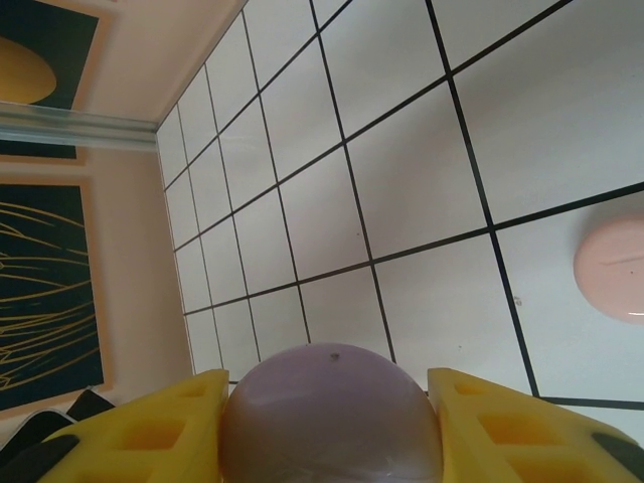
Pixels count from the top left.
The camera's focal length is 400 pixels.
lens-to-lilac case at (332, 424) distance: 7.4cm
the pink case at (614, 266) to the lilac case at (332, 424) straight line: 16.4cm
nearer of point (607, 415) and point (501, 355): Point (607, 415)
point (355, 234) ↔ point (607, 415) distance: 19.3cm
the pink case at (614, 266) z distance from camera: 17.5cm
foreground pick, point (194, 180) vs point (365, 249): Point (365, 249)
